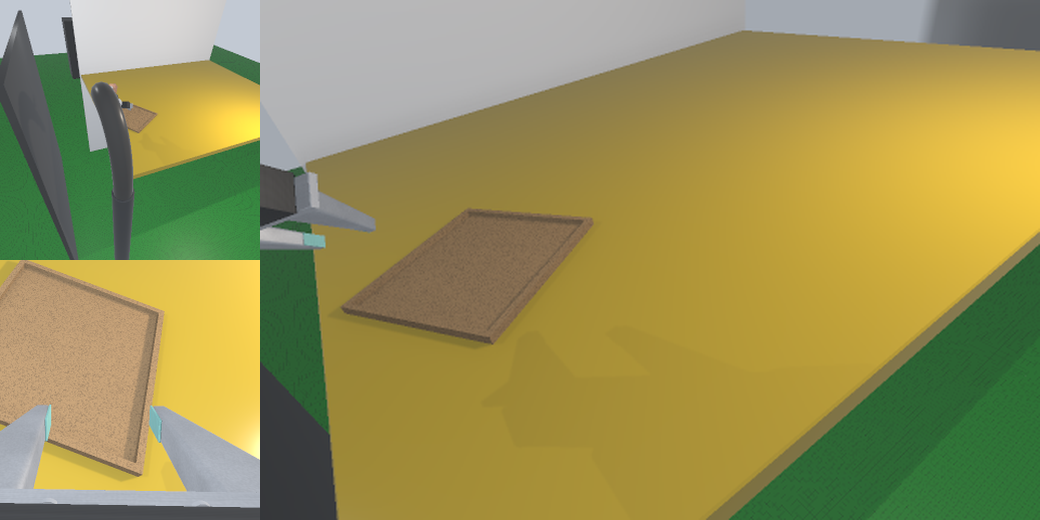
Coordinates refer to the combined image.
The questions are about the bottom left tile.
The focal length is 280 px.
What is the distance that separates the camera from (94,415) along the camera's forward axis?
295 mm

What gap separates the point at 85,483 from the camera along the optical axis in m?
0.264

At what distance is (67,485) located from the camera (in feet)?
0.844

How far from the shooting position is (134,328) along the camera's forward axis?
1.227 feet

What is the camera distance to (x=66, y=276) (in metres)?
0.366

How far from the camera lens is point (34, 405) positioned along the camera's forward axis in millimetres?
273

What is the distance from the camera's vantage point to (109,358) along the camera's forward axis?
0.336m

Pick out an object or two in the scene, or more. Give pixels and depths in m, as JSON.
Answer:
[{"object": "tray", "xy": [60, 363], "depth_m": 0.307}]

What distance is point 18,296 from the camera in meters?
0.328
